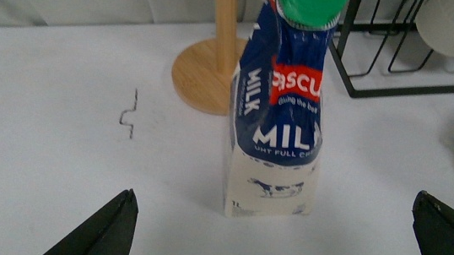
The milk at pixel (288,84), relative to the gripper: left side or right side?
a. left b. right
b.
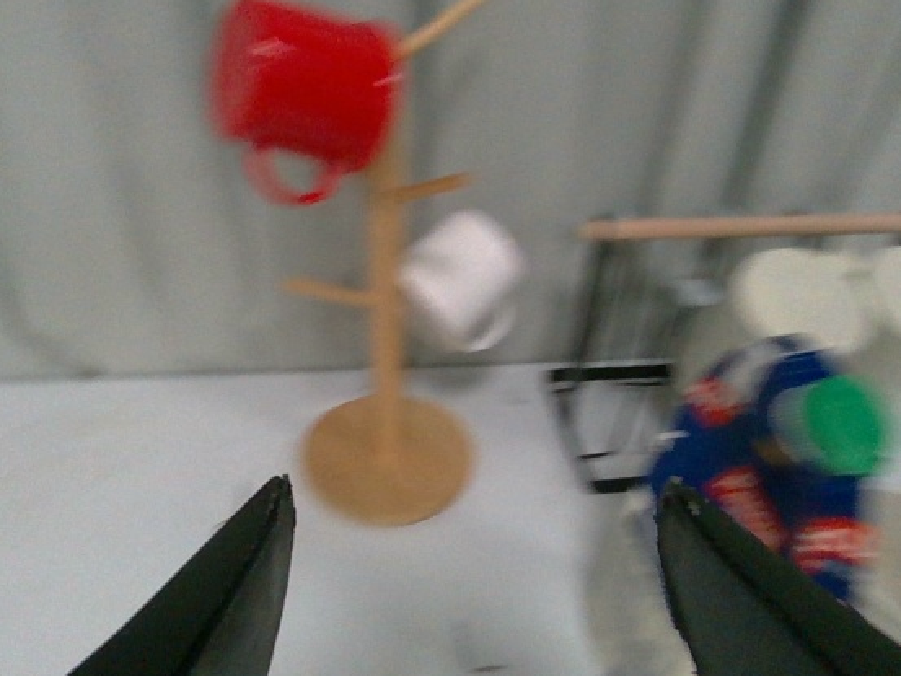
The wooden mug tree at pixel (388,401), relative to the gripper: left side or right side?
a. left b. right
a.
